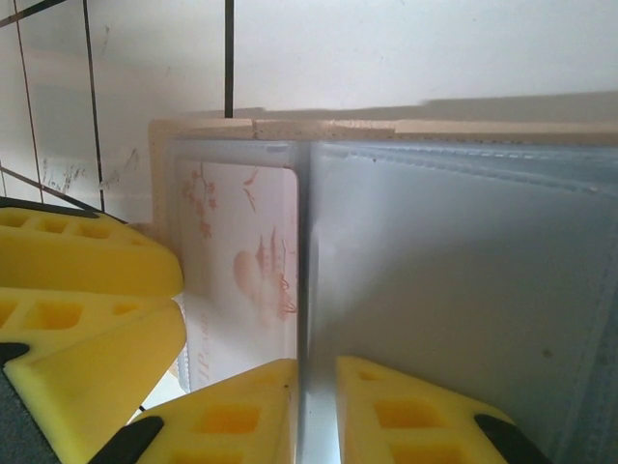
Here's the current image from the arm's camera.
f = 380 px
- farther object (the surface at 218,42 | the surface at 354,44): the surface at 218,42
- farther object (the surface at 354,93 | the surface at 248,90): the surface at 248,90
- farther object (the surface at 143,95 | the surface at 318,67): the surface at 143,95
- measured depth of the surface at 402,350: 8 cm
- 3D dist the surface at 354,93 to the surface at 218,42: 5 cm
